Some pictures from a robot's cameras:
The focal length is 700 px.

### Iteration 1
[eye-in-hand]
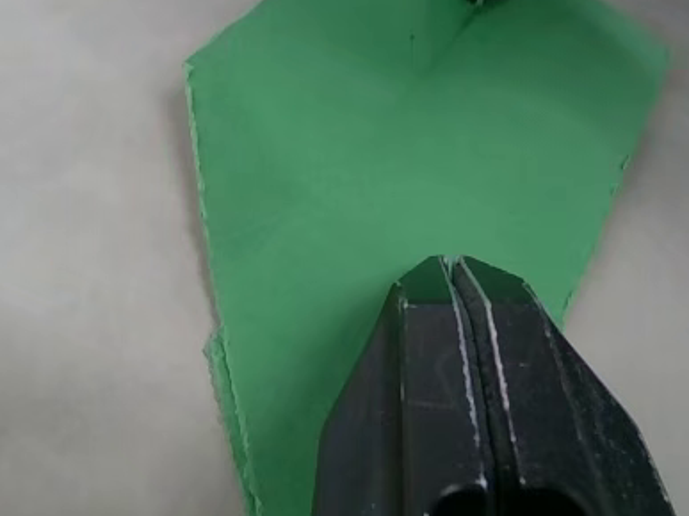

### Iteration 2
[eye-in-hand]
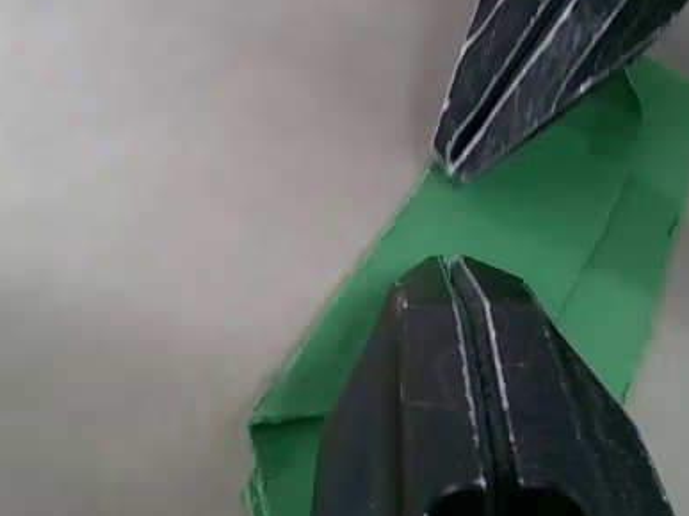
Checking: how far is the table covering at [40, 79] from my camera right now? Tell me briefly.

It's 11.4 cm away.

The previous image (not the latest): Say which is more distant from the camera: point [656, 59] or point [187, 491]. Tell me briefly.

Point [656, 59] lies farther out.

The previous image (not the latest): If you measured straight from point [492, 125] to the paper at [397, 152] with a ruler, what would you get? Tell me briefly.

Roughly 1.9 cm in a straight line.

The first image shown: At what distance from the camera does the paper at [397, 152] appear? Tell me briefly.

Roughly 11.3 cm from the viewpoint.

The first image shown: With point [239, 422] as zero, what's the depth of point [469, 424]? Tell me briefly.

Around -2.3 cm, I think.

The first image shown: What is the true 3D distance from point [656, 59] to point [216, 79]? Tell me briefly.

My estimate is 8.4 cm.

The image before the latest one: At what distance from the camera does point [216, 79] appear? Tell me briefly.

Roughly 11.2 cm.

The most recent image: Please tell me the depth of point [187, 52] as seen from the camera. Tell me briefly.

It's about 11.9 cm away.

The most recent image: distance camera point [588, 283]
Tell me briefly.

It's 10.4 cm away.

